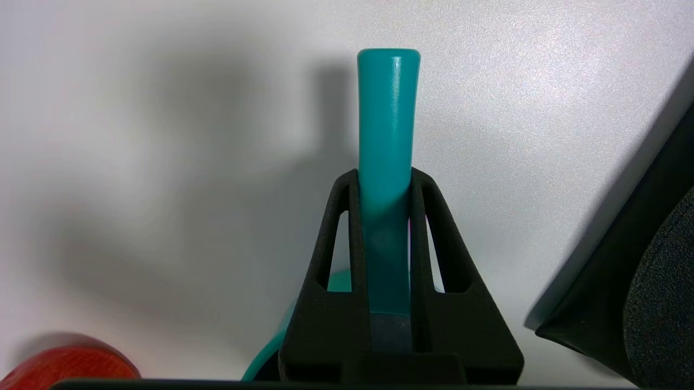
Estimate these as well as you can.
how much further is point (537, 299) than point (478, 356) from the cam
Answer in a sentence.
The distance from the camera to point (537, 299) exceeds that to point (478, 356) by 4.2 inches.
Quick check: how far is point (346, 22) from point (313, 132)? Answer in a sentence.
Measured in 3D, the distance from point (346, 22) to point (313, 132) is 2.0 inches.
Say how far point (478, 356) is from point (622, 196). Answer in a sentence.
In the real scene, point (478, 356) and point (622, 196) are separated by 5.2 inches, point to point.
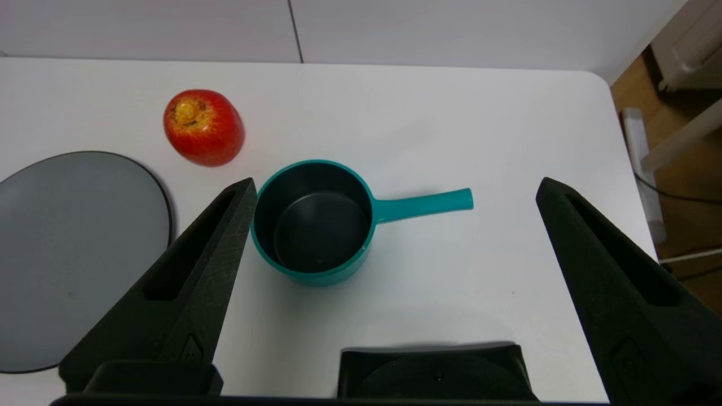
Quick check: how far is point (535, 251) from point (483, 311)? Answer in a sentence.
Measured in 3D, the distance from point (535, 251) to point (483, 311) is 3.5 inches.
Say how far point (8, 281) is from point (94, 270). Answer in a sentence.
In the real scene, point (8, 281) and point (94, 270) are separated by 3.2 inches, point to point.
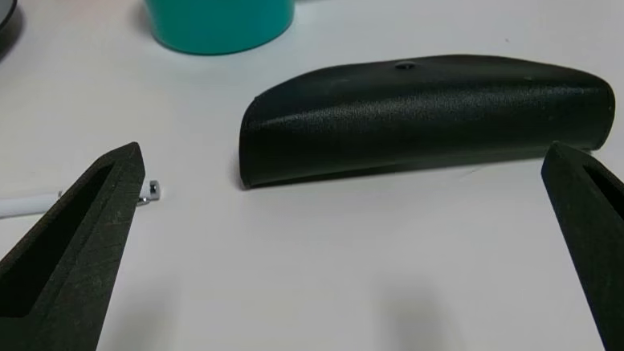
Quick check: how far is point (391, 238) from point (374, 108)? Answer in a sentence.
Measured in 3D, the distance from point (391, 238) to point (374, 108) is 2.3 inches.
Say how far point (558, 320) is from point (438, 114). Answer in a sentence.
In the real scene, point (558, 320) and point (438, 114) are separated by 3.9 inches, point to point.
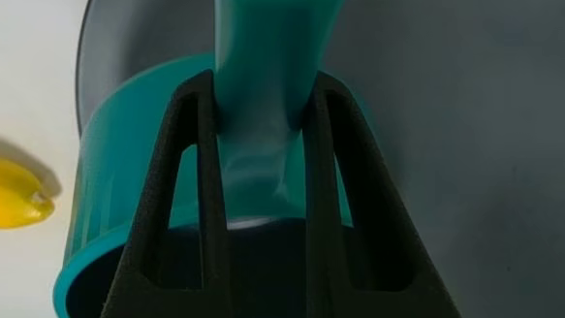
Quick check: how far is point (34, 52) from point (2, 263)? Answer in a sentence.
Measured in 3D, the distance from point (34, 52) to point (2, 263) is 4.9 inches.
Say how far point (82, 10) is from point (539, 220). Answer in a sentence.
In the real scene, point (82, 10) and point (539, 220) are separated by 8.5 inches, point to point.
